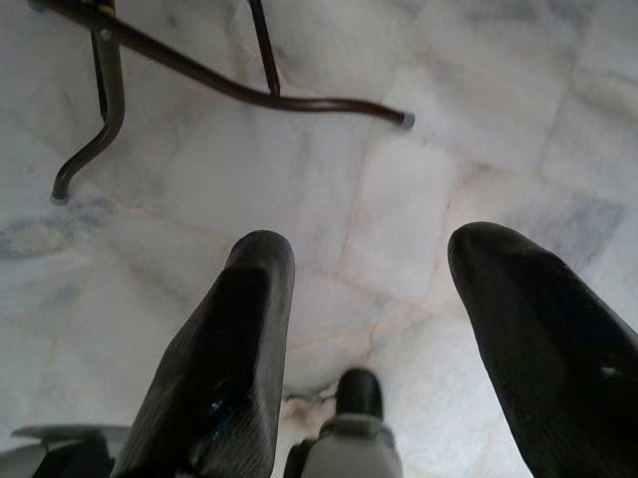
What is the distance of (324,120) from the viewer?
2.303 feet

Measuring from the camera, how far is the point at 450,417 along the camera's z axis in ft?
1.970

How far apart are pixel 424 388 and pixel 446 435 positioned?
7.3 centimetres

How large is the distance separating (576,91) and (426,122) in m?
0.254

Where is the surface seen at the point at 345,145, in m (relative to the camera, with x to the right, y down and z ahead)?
(0.042, -0.154, 0.689)

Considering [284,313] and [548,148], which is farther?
[548,148]

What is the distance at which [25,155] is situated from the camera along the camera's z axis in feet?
2.573

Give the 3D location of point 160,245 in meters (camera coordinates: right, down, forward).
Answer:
(-0.275, 0.016, 0.691)

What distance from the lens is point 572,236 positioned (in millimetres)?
629

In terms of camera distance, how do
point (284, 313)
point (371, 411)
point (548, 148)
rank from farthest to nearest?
point (548, 148)
point (371, 411)
point (284, 313)

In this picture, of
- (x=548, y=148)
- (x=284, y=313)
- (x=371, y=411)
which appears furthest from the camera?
(x=548, y=148)

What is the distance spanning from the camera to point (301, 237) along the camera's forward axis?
26.34 inches

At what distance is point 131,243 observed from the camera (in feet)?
2.291

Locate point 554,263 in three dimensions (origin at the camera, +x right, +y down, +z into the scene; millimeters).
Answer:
(43, 5, 74)

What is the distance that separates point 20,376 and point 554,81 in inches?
40.84

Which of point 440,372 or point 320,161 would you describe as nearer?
point 440,372

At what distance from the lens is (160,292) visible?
26.62 inches

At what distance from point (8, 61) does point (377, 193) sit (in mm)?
847

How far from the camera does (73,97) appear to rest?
2.678ft

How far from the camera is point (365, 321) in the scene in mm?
635

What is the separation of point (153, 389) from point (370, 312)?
1.935 feet

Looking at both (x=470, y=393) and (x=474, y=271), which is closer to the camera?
(x=474, y=271)

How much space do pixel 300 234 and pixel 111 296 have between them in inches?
13.47
